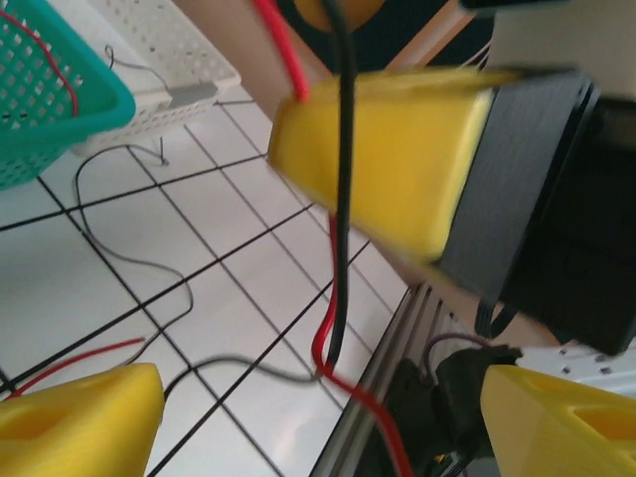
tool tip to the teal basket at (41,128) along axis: 15.6 centimetres
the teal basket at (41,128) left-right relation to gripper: left
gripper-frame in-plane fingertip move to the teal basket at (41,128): 15.8 centimetres left, 3.1 centimetres up
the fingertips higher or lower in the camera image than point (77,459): higher
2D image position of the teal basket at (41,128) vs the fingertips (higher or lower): higher
